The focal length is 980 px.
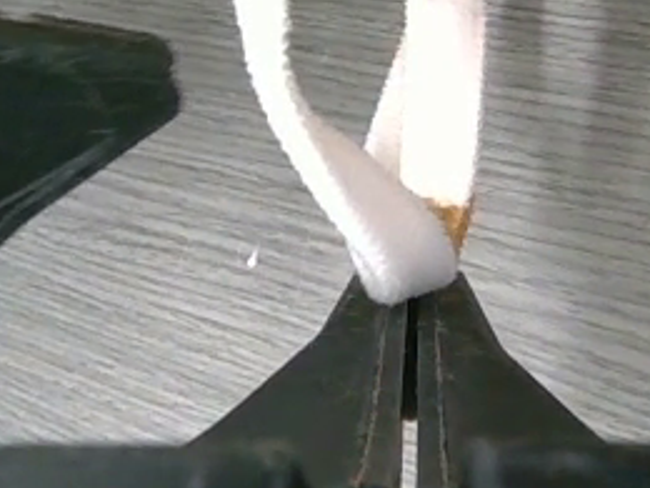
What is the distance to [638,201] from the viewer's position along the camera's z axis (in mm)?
183

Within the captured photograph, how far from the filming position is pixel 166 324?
256 mm

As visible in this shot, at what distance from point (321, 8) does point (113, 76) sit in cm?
8.7

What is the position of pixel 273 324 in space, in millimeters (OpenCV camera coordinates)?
(-12, 19, 237)

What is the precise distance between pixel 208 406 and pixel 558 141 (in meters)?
0.114

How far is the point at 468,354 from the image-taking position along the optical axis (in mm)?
105

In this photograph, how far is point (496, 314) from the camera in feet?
0.668

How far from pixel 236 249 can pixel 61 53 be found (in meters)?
0.111

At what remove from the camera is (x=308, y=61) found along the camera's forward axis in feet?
0.724

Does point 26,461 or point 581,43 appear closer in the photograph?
point 26,461

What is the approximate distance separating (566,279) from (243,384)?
89 millimetres

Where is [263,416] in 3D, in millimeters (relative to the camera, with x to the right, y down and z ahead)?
(-5, 15, 90)

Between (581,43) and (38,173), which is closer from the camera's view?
(38,173)

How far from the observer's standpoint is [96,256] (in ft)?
0.874

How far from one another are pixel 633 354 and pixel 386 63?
0.080 meters

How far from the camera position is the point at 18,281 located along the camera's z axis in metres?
0.285

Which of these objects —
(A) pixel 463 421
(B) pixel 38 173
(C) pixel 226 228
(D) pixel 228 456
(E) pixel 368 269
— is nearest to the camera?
(D) pixel 228 456

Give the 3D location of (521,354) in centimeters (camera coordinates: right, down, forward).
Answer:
(4.1, 2.3, 20.2)

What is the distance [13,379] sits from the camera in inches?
11.47

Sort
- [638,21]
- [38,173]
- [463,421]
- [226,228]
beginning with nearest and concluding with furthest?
1. [463,421]
2. [38,173]
3. [638,21]
4. [226,228]

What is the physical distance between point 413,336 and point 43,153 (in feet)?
0.200

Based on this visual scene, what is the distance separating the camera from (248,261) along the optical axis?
0.238m
